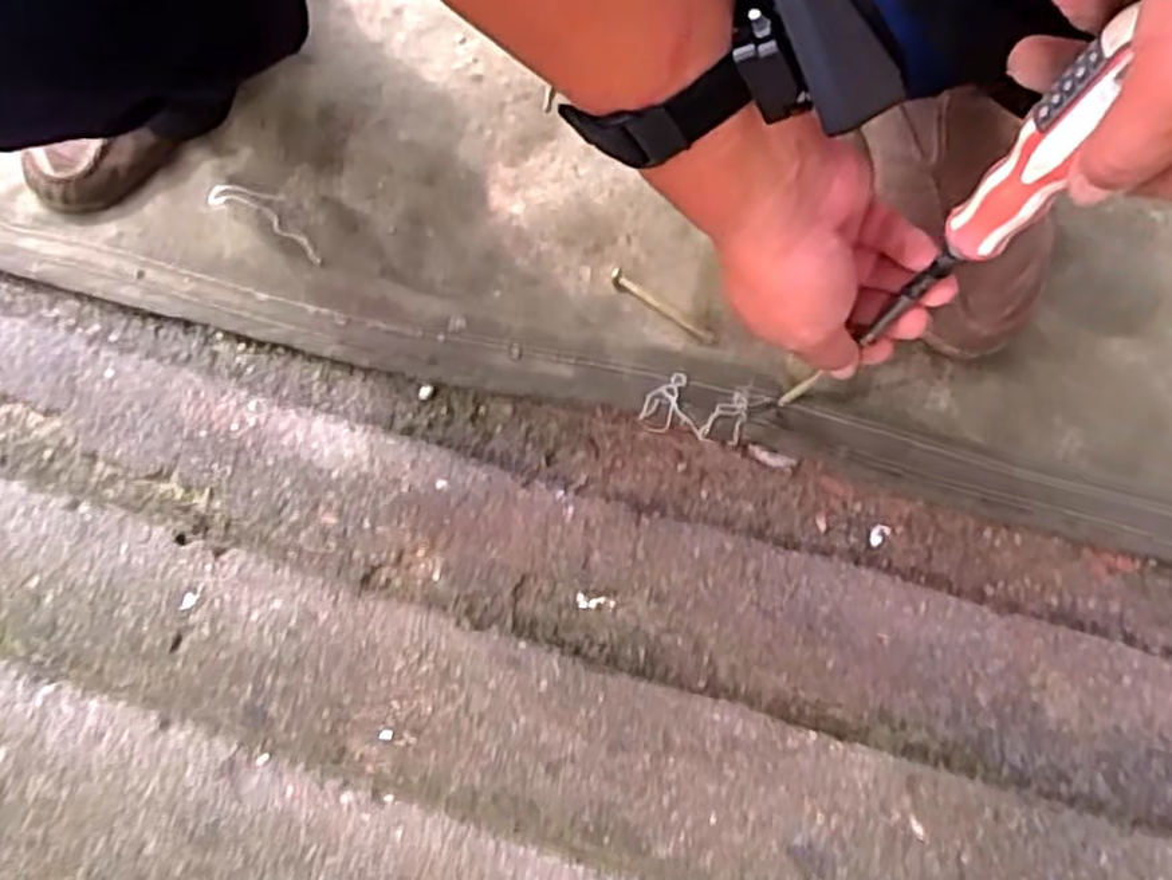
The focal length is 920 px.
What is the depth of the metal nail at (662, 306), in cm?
56.1
